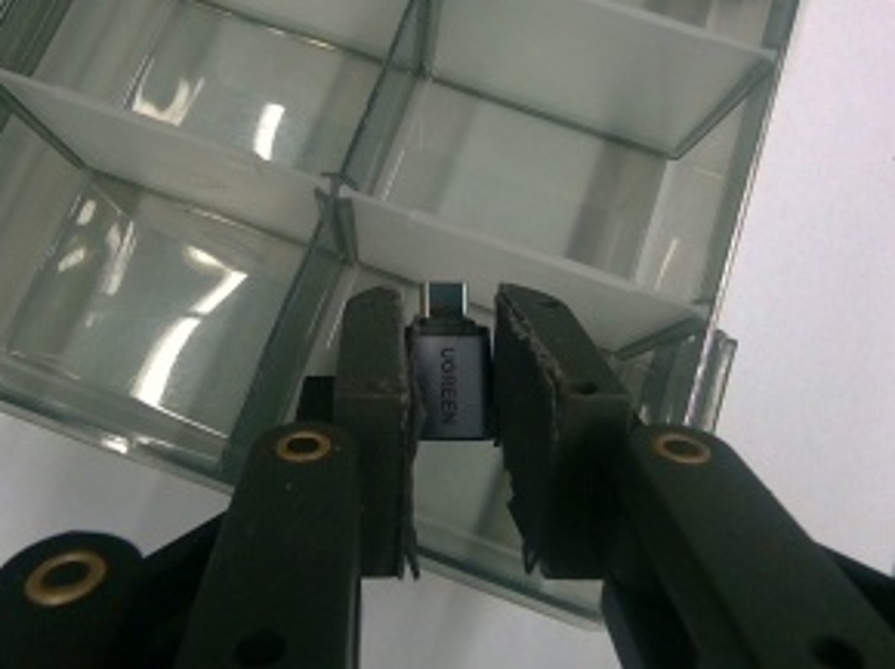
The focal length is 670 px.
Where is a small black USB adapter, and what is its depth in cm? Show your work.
Location: (449, 343)
Endpoints: (445, 284), (451, 438)
Span in the image = √((451 − 445)² + (438 − 284)²) = 154 px
Actual span ≈ 2.2 cm
Depth = focal length × actual span / span in the image = 670 × 2.2 / 154 = 9.6 cm
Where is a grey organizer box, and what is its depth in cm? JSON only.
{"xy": [270, 121], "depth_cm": 15.6}
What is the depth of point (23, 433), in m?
0.144
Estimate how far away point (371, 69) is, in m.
0.160
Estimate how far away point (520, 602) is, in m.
0.089
